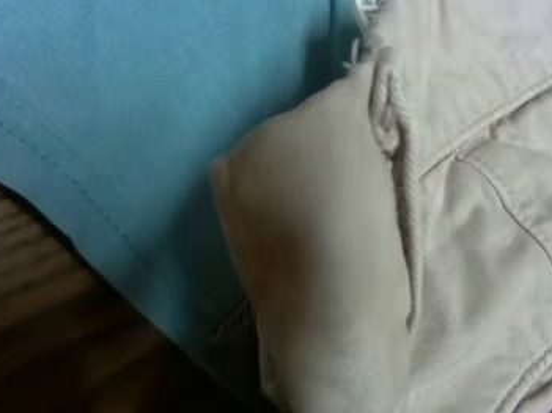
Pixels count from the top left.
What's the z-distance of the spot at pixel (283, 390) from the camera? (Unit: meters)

The spot at pixel (283, 390) has a depth from the camera of 0.079 meters.

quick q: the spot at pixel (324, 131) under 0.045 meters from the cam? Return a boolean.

false

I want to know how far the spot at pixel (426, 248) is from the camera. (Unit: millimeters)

Relative to the camera, the spot at pixel (426, 248) sits at a depth of 107 millimeters.

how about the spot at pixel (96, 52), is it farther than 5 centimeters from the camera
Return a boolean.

true

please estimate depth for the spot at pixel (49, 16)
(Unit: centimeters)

The z-distance from the camera to the spot at pixel (49, 16) is 11.0 centimeters.

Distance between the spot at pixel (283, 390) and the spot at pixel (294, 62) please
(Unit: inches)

Straight-line distance, the spot at pixel (283, 390) to the spot at pixel (294, 62): 3.1 inches.

